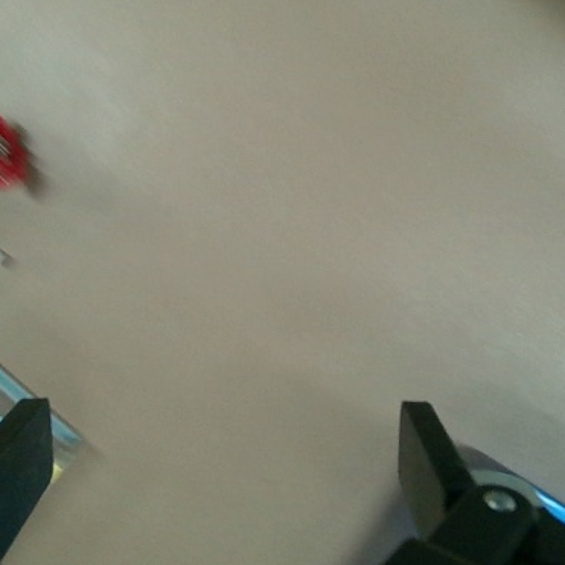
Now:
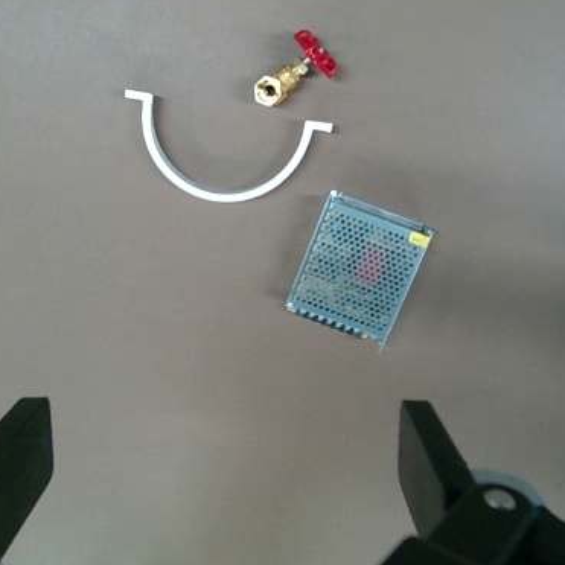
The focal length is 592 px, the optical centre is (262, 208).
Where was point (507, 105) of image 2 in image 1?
[248, 313]
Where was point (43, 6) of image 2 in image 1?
out of view
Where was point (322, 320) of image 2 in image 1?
out of view
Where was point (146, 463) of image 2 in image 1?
out of view
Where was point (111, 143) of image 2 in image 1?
out of view
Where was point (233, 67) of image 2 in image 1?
out of view
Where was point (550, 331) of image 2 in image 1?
out of view
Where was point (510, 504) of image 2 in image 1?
on the gripper
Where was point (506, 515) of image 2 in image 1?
on the gripper
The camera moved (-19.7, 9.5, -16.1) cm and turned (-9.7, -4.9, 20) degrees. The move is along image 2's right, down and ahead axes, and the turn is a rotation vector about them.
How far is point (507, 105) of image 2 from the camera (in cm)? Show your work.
Match in image 1: (248, 313)
Lens distortion: small
Without the rotation = (248, 313) rotated by (9.7, 4.9, -20) degrees = (317, 204)
Disparity in x = 317 - 507 = -190 px
Pixels from centre = 317 - 262 = 55 px
Depth = (focal length * move right - pixels from centre * move ahead) / disparity = (592 * (-19.7) - 55 * (-16.1)) / (-190) = (-11662.4 - (-885.5)) / (-190) = -10776.9 / (-190) = 56.7 cm
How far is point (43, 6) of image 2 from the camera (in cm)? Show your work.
Match in image 1: out of view, so can't triangulate
Depth ≈ 56.7 cm
